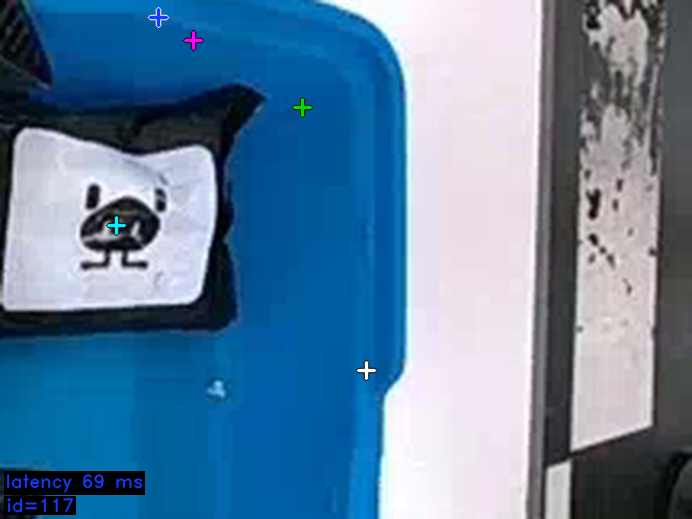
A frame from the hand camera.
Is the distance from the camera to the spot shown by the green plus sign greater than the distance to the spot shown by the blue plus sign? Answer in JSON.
{"value": true}
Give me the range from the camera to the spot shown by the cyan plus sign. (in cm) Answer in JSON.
{"value_cm": 20.5}
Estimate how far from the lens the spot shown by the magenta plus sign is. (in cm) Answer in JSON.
{"value_cm": 19.7}
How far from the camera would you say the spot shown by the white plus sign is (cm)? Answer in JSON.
{"value_cm": 23.3}
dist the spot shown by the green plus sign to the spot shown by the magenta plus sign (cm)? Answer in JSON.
{"value_cm": 5.3}
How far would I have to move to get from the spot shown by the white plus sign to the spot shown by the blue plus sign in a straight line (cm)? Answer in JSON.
{"value_cm": 12.7}
